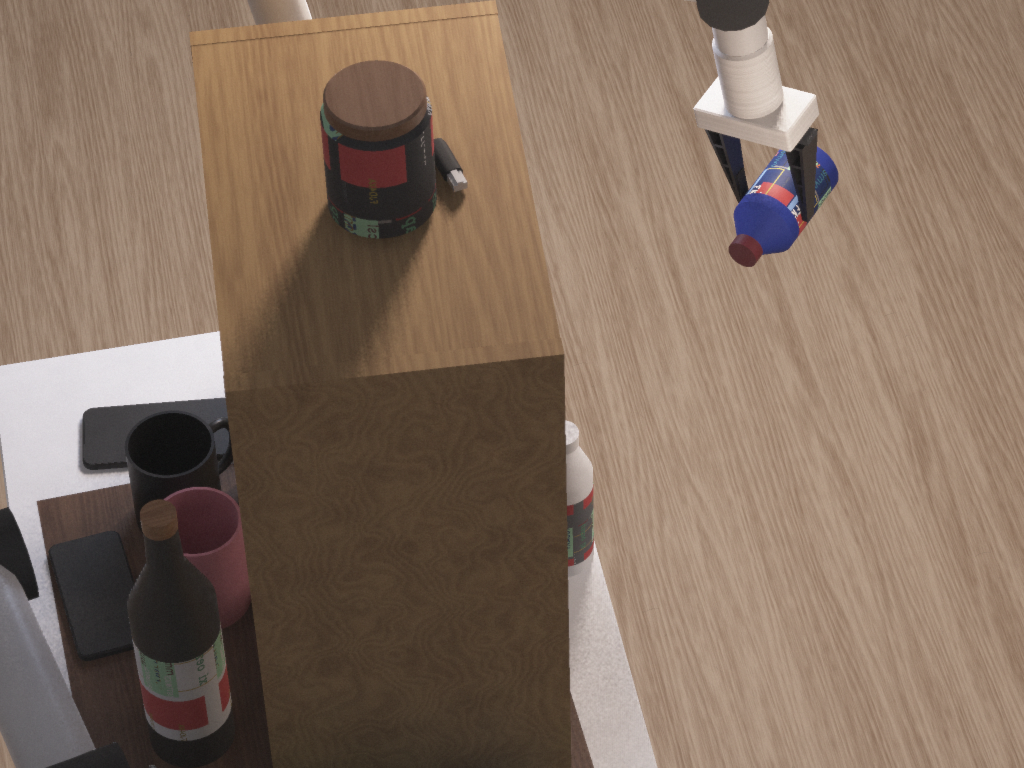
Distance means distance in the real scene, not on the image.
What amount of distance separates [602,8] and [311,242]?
2.06m

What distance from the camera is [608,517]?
3953 millimetres

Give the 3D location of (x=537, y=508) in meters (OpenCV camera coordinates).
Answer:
(0.020, 0.098, 2.617)

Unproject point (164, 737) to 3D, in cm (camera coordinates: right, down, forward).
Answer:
(-30.3, 30.9, 290.5)

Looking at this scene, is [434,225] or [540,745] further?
[540,745]

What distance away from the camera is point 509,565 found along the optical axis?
8.740 ft

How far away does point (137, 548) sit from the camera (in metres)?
3.10

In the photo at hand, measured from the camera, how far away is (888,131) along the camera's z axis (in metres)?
4.39

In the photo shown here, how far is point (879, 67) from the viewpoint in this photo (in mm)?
4479

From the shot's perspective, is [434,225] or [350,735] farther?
[350,735]

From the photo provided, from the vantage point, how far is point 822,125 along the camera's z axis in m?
4.40

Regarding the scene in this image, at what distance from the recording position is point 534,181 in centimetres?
434.5

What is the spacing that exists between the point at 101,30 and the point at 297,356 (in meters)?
2.16

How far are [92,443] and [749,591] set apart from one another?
985 millimetres

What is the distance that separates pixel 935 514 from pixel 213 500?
1209 mm

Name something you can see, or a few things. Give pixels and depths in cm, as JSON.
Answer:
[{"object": "phone", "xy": [95, 593], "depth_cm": 305.5}, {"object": "bottle", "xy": [776, 209], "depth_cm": 312.2}]

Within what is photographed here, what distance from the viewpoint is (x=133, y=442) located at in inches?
121.08

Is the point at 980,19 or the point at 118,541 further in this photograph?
the point at 980,19
